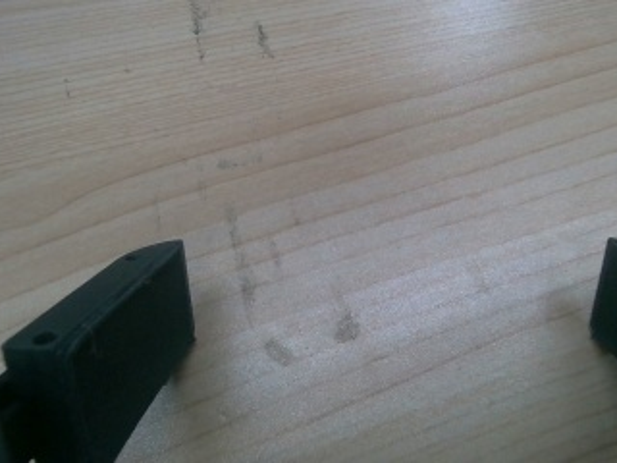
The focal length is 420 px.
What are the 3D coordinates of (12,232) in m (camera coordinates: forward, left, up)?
(0.118, 0.078, 0.000)

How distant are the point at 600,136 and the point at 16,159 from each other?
0.172m

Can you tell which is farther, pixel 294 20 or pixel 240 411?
pixel 294 20

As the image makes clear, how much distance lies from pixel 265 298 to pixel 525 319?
2.50 inches

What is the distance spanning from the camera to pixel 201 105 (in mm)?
133

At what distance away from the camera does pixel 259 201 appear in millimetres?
116

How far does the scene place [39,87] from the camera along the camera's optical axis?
0.141 meters

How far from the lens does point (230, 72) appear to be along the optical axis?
0.138 metres

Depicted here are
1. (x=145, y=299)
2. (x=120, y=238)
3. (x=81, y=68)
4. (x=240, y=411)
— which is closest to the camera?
(x=145, y=299)

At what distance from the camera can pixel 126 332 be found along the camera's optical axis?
0.228 ft

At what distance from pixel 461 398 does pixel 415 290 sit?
27mm

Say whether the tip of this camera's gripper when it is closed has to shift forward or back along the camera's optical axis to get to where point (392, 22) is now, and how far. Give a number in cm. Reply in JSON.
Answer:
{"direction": "forward", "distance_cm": 3.1}

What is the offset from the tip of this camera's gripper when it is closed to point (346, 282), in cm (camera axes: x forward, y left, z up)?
(-0.8, 1.1, -0.5)

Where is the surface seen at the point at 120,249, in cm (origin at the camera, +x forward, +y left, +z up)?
(11.4, 4.9, -0.5)

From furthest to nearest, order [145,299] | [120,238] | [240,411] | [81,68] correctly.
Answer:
1. [81,68]
2. [120,238]
3. [240,411]
4. [145,299]

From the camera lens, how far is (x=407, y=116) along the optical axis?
125mm

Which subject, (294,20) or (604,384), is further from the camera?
(294,20)

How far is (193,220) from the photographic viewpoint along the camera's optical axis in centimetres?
11.6

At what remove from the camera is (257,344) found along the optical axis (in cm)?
10.0

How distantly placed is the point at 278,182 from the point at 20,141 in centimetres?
7.9

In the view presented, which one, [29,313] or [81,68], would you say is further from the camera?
[81,68]

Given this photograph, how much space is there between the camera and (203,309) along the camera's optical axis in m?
0.105

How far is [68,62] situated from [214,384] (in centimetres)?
11.7

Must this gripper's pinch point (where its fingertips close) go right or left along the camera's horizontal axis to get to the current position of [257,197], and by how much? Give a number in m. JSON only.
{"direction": "left", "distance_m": 0.034}

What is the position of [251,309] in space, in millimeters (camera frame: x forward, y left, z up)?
(104, 14, -19)

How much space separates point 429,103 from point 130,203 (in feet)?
0.301

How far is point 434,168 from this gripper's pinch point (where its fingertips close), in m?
0.030
